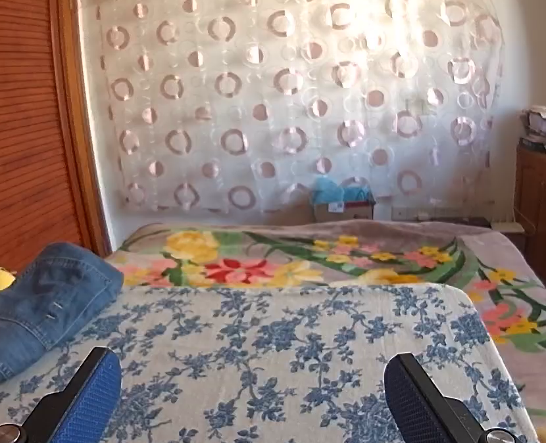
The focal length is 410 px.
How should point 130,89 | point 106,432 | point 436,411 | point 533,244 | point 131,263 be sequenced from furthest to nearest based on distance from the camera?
point 130,89
point 533,244
point 131,263
point 106,432
point 436,411

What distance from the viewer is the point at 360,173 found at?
2.156m

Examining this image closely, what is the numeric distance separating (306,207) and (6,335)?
1.939m

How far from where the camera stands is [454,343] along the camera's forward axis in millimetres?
397

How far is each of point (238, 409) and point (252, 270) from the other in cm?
93.8

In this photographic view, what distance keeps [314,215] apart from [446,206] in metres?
0.749

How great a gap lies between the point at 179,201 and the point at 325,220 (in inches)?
35.12

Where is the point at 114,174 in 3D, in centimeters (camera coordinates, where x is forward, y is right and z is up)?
(235.5, -97.3, 29.9)

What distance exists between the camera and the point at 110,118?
2.238 m

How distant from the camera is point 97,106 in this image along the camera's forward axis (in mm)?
2224

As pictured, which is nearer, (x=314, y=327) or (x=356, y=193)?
(x=314, y=327)

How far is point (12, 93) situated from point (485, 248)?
163.1 centimetres

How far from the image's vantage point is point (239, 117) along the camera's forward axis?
2147 millimetres

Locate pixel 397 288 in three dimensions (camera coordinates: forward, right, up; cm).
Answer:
(52.0, 16.7, -8.8)

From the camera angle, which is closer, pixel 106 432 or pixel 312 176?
pixel 106 432

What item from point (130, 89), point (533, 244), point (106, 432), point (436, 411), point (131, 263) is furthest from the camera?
point (130, 89)

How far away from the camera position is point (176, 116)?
218.9cm

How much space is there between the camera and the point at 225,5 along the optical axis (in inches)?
77.24

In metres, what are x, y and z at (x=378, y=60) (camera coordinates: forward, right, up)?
(1.945, 0.553, 0.841)

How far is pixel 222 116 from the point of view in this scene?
2.156m

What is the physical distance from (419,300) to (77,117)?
138.3cm

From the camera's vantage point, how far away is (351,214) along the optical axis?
1.966 m

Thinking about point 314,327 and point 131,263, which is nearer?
point 314,327
